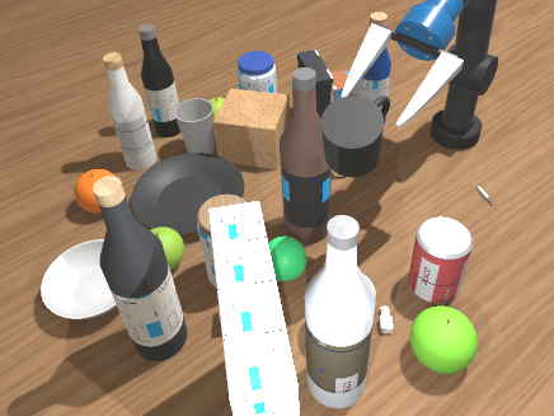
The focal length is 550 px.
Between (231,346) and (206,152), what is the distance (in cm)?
63.8

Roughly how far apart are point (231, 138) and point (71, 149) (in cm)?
34.7

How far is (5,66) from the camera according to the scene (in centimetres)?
132.3

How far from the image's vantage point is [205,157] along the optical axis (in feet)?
3.354

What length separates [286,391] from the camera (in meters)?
0.436

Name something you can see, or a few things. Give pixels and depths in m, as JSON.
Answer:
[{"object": "jar", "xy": [257, 71], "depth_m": 1.068}, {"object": "plate", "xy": [183, 190], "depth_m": 0.989}, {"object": "bottle", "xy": [158, 84], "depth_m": 1.007}]

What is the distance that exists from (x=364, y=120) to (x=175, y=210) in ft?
1.387

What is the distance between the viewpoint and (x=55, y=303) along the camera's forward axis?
2.681 feet

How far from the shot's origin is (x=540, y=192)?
94.9cm

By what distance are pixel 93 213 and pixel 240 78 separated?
1.291 feet

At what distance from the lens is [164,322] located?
0.716 m

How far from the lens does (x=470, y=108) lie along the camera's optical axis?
98.5cm

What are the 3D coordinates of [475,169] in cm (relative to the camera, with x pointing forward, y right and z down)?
(99.5, 35.8, -7.0)

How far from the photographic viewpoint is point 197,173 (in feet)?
3.329

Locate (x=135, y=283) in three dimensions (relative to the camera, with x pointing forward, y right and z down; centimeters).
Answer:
(64.0, -16.4, 8.5)
